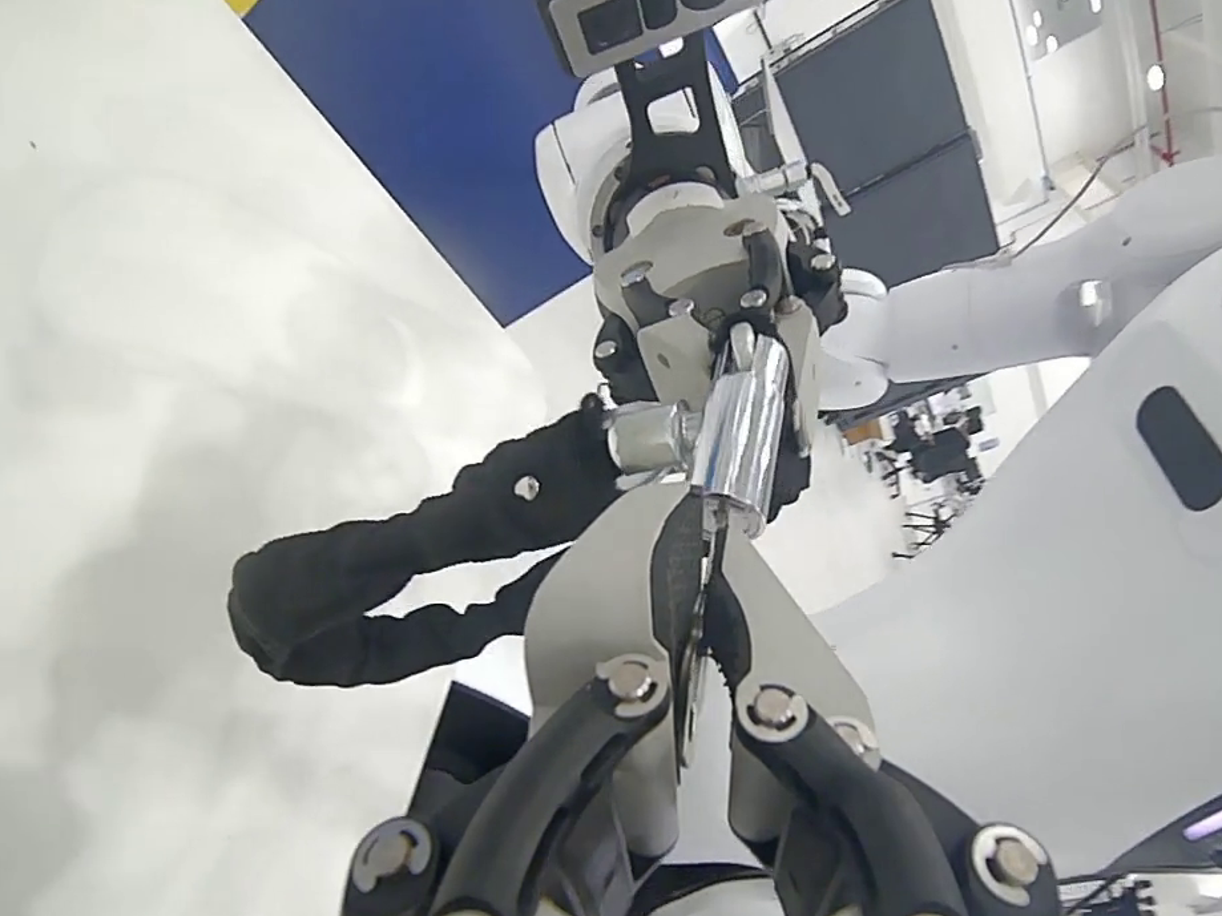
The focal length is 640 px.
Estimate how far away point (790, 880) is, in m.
0.087
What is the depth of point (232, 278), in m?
0.363
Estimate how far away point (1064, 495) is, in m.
0.312
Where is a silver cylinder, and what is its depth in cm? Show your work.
Location: (749, 395)
Edges: (701, 423), (779, 437)
Size in pixels = √((779 - 701)² + (437 - 423)²) = 79 px
Actual size ≈ 1.8 cm
Depth = focal length × actual size / size in pixels = 640 × 1.8 / 79 = 14.6 cm
